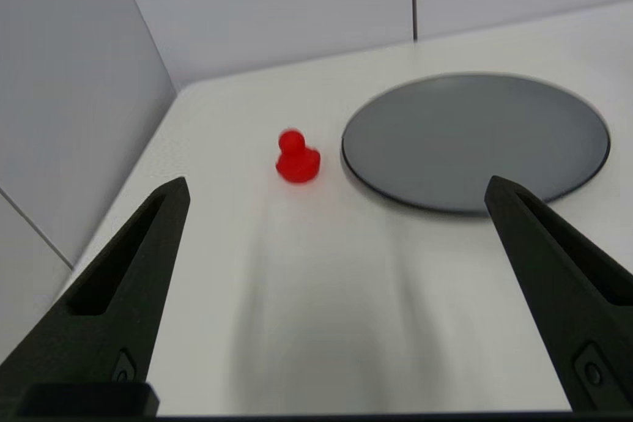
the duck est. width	4.0 centimeters
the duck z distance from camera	37.9 centimeters
